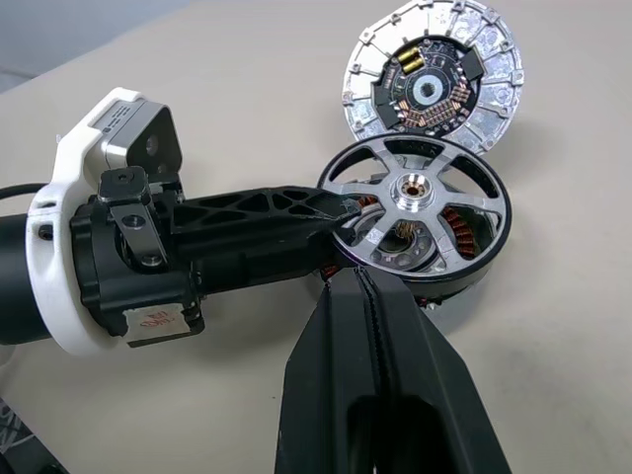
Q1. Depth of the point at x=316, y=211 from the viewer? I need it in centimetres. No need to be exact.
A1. 15 cm

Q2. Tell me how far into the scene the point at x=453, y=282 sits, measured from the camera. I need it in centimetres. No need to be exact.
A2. 15 cm

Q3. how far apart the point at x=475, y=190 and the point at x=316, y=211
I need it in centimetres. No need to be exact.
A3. 9 cm

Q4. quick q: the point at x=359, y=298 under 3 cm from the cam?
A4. No

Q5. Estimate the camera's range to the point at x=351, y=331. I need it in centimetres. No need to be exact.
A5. 7 cm

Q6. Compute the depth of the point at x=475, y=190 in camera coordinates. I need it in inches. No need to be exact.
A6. 8 in

